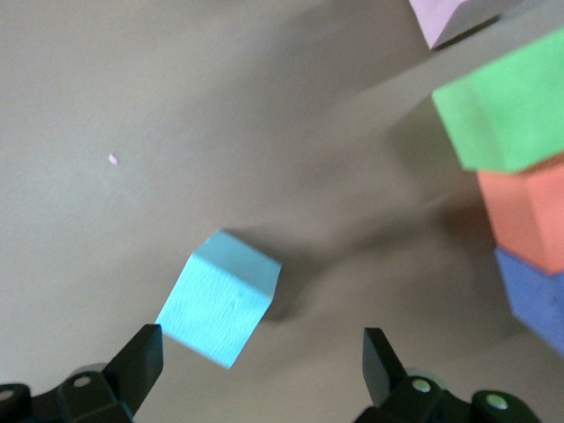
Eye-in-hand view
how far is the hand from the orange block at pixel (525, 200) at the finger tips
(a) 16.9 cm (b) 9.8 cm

(a)

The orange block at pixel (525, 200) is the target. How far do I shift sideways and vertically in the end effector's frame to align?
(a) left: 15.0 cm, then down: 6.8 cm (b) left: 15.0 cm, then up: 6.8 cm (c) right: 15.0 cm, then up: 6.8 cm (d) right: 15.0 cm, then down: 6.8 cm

(c)

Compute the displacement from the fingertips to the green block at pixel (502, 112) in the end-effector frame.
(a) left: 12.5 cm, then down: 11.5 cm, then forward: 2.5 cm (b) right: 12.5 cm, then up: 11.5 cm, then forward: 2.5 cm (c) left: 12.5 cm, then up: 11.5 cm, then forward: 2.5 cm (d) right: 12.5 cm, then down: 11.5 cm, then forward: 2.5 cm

(b)

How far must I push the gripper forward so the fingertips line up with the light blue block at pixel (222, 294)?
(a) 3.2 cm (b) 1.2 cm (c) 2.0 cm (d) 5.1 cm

(d)

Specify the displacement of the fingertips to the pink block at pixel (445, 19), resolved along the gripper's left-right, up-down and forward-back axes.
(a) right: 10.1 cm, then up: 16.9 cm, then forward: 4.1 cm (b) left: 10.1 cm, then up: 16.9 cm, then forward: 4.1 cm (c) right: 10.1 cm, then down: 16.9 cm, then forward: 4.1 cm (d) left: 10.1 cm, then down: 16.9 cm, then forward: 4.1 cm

(a)

